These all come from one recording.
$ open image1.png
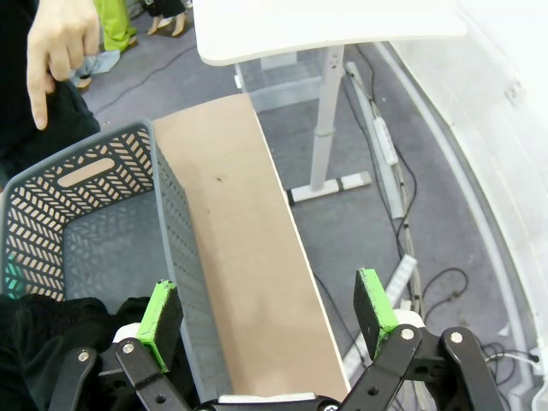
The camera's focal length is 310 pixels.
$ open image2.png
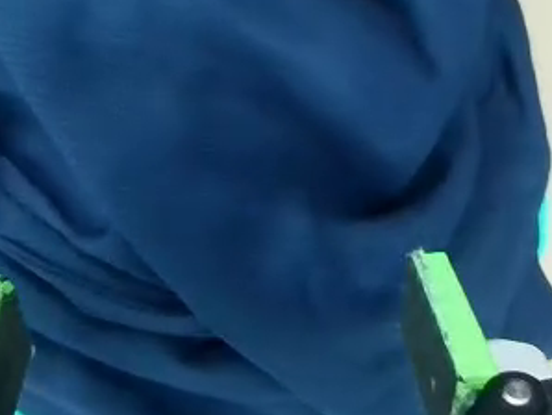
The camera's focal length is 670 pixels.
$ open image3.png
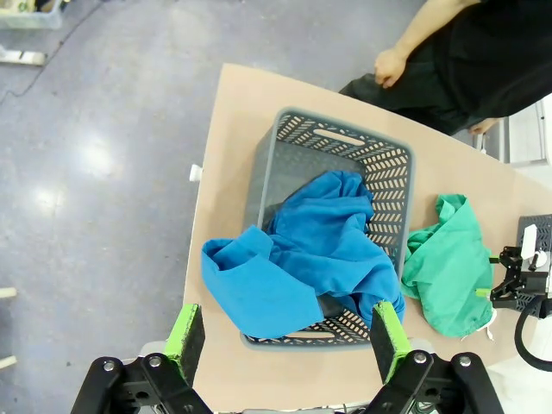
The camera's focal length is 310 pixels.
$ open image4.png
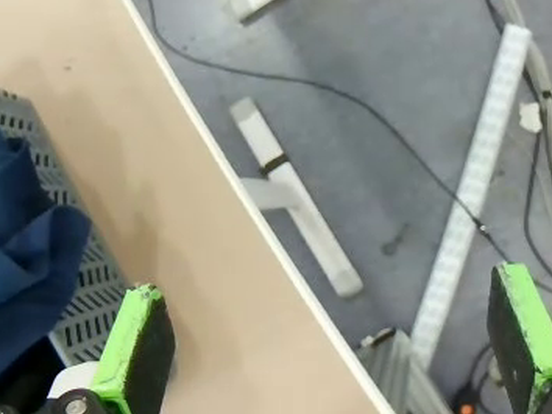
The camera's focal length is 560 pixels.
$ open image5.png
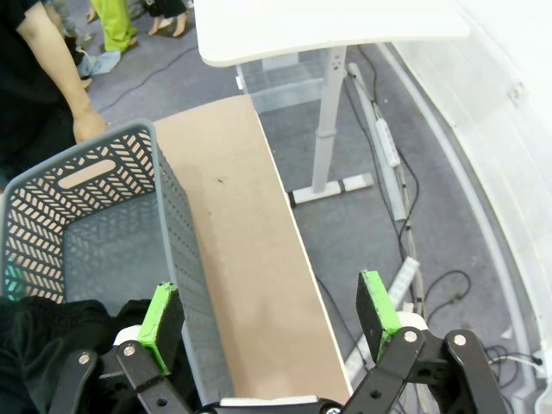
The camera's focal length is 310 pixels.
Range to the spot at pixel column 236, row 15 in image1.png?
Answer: It's roughly 55.9 centimeters from the lens.
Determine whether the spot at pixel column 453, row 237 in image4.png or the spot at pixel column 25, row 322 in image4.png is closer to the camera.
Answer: That's the spot at pixel column 25, row 322 in image4.png.
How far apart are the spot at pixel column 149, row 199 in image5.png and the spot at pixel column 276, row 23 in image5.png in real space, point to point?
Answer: They're about 41.8 centimeters apart.
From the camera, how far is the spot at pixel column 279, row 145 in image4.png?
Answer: 131.7 centimeters from the camera.
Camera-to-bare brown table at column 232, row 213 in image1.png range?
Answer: About 37.8 centimeters from the camera.
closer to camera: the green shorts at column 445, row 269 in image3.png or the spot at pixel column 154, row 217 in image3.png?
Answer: the green shorts at column 445, row 269 in image3.png
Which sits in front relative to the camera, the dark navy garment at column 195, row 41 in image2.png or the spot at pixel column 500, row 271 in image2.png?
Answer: That would be the dark navy garment at column 195, row 41 in image2.png.
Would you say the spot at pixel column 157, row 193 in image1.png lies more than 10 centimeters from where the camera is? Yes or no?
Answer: yes
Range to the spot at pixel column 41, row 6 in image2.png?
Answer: About 13.8 centimeters from the camera.
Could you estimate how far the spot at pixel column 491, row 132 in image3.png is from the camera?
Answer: I'd say 195.5 centimeters.
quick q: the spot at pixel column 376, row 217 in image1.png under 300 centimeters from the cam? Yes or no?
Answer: yes
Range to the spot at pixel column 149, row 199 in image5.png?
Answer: Approximately 39.1 centimeters.
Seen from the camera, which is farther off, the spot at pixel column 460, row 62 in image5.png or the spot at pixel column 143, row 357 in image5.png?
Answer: Looks like the spot at pixel column 460, row 62 in image5.png.
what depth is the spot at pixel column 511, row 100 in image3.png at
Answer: It's roughly 59.1 centimeters from the lens.
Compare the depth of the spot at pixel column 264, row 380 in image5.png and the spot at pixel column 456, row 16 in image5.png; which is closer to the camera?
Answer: The spot at pixel column 264, row 380 in image5.png is nearer the lens.
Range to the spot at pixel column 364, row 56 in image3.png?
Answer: Somewhere near 157.8 centimeters.
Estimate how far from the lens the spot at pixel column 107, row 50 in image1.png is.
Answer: It's roughly 184.4 centimeters from the lens.
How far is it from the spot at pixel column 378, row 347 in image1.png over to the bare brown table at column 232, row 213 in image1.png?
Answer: I get 29.6 centimeters.
